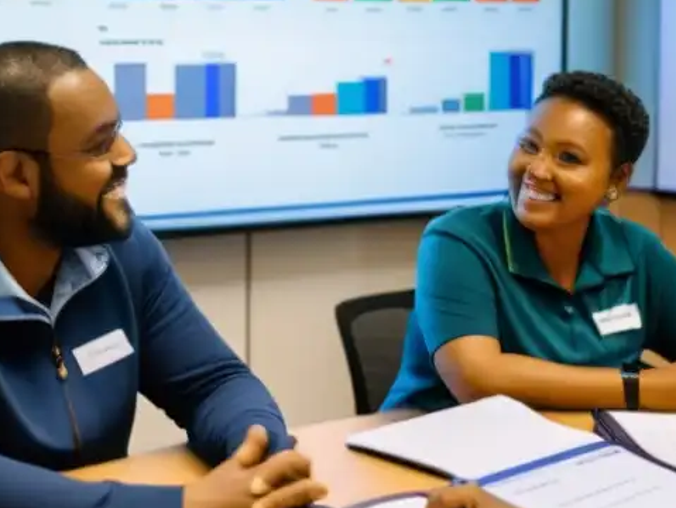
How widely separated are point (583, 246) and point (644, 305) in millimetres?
172

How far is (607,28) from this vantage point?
170 inches

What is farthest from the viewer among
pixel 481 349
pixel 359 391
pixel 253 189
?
pixel 253 189

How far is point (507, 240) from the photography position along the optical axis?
105 inches

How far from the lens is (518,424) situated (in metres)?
2.24

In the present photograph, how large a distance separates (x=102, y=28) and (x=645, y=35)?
1751mm

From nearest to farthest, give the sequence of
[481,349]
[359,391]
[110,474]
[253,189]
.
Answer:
[110,474], [481,349], [359,391], [253,189]

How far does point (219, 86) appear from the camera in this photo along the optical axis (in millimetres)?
3436

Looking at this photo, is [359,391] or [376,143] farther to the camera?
[376,143]

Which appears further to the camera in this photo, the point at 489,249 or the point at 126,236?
the point at 489,249

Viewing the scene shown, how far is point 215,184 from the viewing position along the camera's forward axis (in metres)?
3.47

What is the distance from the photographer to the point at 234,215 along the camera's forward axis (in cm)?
351

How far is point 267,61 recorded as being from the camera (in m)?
3.51

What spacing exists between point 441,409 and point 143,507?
85cm

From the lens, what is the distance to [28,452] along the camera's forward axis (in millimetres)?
2063

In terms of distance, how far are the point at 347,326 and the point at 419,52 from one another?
103 cm

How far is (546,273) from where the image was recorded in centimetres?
266

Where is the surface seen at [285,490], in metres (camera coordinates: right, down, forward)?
(-0.06, 0.28, 1.80)

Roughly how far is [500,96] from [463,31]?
22 centimetres

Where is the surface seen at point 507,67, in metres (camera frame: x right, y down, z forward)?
(0.46, -0.50, 3.98)

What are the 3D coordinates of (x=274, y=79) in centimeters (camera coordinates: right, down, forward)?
(-15, -42, 353)

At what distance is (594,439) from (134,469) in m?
0.67

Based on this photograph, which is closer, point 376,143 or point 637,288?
point 637,288
